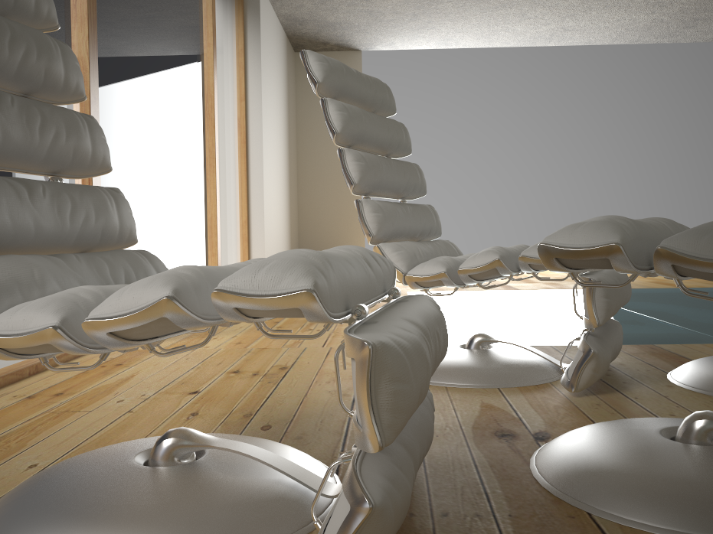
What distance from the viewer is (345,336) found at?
78 centimetres

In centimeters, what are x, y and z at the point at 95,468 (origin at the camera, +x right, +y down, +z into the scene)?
(-40, 31, 106)

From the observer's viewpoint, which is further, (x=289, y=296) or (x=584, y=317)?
(x=584, y=317)

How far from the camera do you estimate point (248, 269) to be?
783mm

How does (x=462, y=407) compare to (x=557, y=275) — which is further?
(x=557, y=275)

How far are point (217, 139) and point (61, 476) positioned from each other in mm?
3620

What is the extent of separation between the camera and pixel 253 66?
5.38 metres

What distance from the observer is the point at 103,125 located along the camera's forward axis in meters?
2.71

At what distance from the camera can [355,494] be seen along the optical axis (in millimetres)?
759

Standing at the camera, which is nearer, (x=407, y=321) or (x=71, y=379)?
(x=407, y=321)

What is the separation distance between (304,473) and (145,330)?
1.24 ft

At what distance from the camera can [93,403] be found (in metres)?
1.73

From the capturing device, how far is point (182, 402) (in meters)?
1.73

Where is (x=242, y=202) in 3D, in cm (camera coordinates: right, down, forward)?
(-89, -51, 532)

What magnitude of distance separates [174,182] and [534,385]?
241 cm

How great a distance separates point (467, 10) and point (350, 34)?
4.17ft

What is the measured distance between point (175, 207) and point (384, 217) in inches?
78.1

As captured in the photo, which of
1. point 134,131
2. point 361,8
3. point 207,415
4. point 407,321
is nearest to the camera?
point 407,321

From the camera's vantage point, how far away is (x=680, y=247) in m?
0.89

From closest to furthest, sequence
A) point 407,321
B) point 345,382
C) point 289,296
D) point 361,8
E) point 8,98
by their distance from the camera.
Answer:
1. point 289,296
2. point 407,321
3. point 8,98
4. point 345,382
5. point 361,8

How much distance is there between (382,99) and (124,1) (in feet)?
4.52

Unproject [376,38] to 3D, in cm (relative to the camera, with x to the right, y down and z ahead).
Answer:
(21, -237, 697)

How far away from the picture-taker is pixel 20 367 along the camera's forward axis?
6.78 feet
